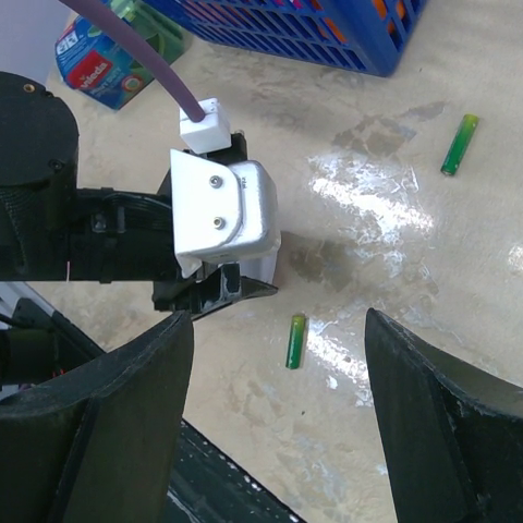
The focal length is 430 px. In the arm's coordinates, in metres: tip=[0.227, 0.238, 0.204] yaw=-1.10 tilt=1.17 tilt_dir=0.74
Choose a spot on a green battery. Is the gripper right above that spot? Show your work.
Green battery: pixel (470, 122)
Going straight down, the gripper lands at: (417, 341)
Offset right in the picture ≈ 0.051 m
Offset up in the picture ≈ 0.150 m
Picture right, in the arm's axes = (cos(yaw), sin(yaw)) = (cos(-1.10), sin(-1.10)) = (0.454, -0.891)
Picture up, in the arm's axes = (-sin(yaw), cos(yaw)) = (0.891, 0.454)
Move = offset right * picture right + offset up * picture up = 0.051 * (0.454, -0.891) + 0.150 * (0.891, 0.454) = (0.157, 0.023) m
New position = tip + move = (0.227, 0.238) + (0.157, 0.023) = (0.384, 0.261) m
Distance to move = sqrt(0.157^2 + 0.023^2) = 0.159 m
Lined up (within 0.02 m)? 0.159 >= 0.02, so no
